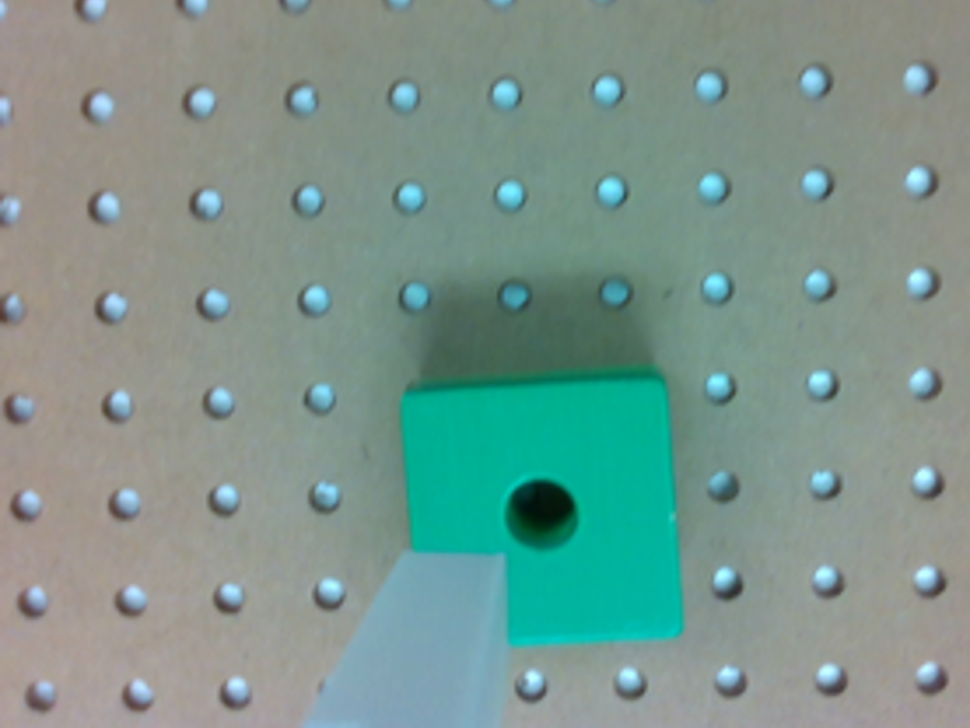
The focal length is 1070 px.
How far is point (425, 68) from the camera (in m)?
0.264
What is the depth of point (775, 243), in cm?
26.5
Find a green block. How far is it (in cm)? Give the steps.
Position in the image: (548, 470)
Endpoints: (533, 380), (550, 642)
Size in pixels = sqrt((550 - 533)^2 + (642 - 380)^2) = 263 px
True size: about 5.9 cm
Distance = focal length * true size / size in pixels = 1070 * 5.9 / 263 = 24.0 cm
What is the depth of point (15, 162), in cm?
26.8
